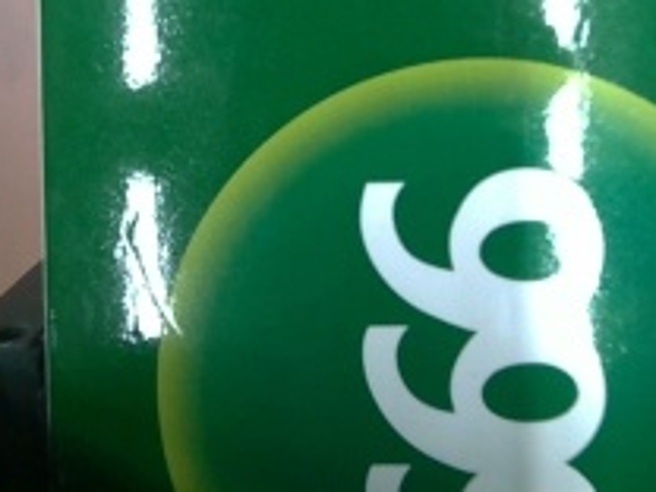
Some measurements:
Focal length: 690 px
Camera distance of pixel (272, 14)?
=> 6.2 centimetres.
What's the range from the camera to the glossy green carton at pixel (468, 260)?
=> 6.2 centimetres.
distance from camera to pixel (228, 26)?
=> 6.3 centimetres.
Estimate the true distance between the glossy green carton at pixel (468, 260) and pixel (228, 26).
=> 3.1 centimetres.
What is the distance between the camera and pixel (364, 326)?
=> 6.4 centimetres.
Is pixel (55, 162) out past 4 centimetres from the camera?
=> Yes.
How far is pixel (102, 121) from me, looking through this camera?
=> 6.6 centimetres.
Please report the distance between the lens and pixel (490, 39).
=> 5.9 centimetres.
